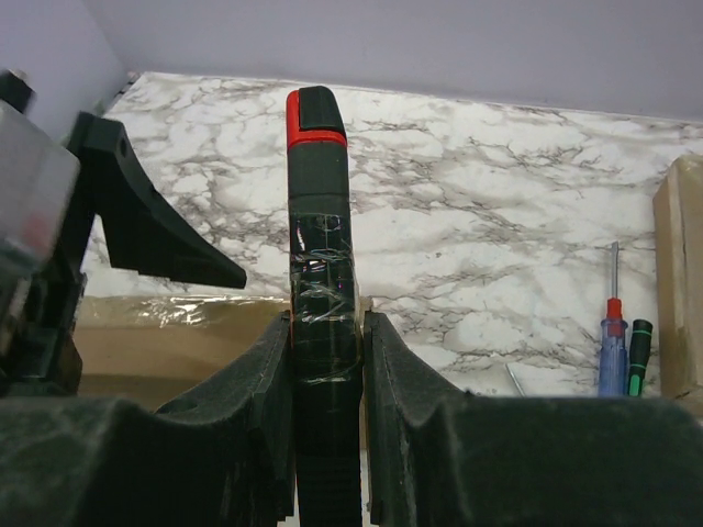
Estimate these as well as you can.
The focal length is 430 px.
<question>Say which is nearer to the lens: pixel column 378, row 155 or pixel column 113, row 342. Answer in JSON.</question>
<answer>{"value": "pixel column 113, row 342"}</answer>
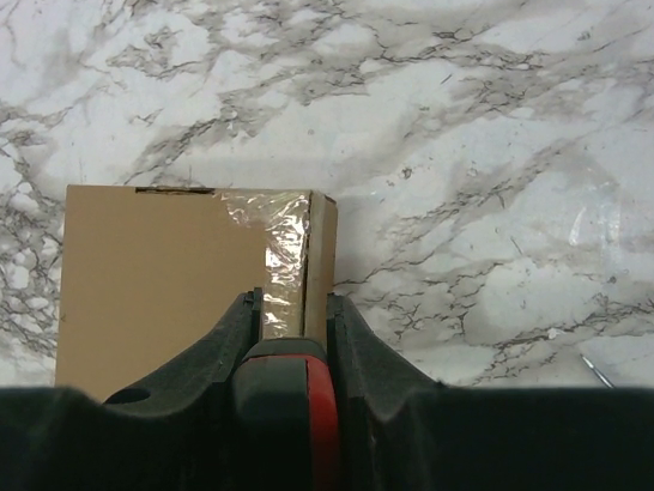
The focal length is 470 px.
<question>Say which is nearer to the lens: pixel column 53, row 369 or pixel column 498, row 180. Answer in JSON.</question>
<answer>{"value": "pixel column 498, row 180"}</answer>
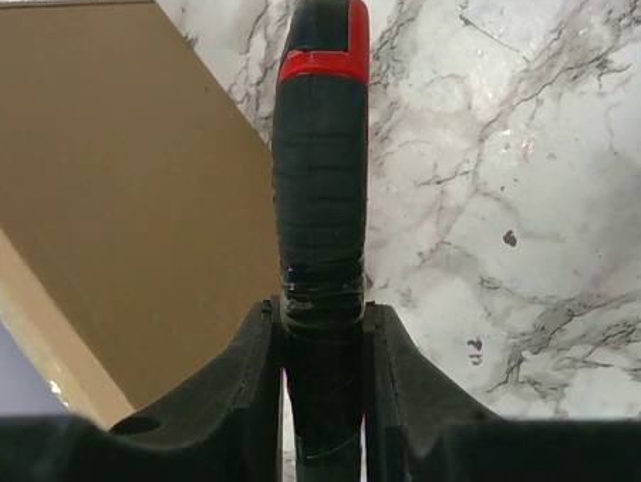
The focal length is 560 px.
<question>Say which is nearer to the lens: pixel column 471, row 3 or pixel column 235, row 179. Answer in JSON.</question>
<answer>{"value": "pixel column 471, row 3"}</answer>
